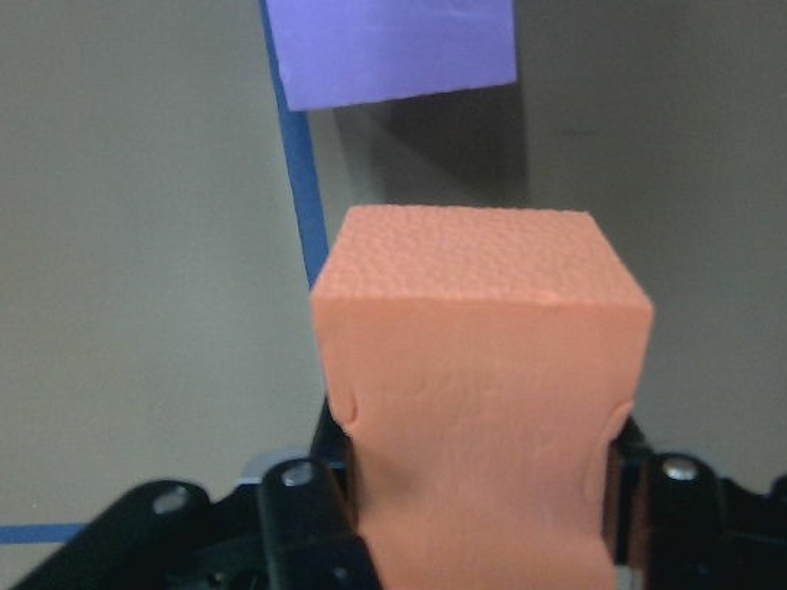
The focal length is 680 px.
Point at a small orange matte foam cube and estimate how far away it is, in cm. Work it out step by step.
Location: (483, 333)
Opposite edges: (329, 397), (632, 397)
Apparent size = 632 − 329 = 303 px
Physical size ≈ 5.6 cm
Distance = focal length × physical size ÷ apparent size = 680 × 5.6 ÷ 303 = 12.6 cm
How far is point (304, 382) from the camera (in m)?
0.268
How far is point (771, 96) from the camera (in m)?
0.225
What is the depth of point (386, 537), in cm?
13.8
